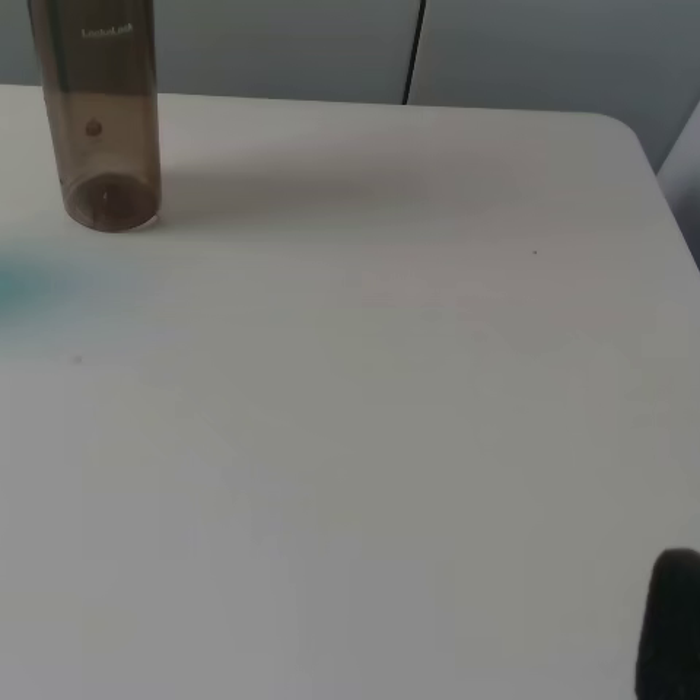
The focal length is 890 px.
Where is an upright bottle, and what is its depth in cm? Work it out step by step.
Location: (96, 118)
Edge pixels: (49, 117), (157, 113)
Apparent span = √((157 − 49)² + (117 − 113)²) = 108 px
True span ≈ 5.4 cm
Depth = focal length × true span / apparent span = 890 × 5.4 / 108 = 44.5 cm
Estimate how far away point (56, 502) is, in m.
0.378
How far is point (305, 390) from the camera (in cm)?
43.2
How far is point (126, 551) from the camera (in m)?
0.364
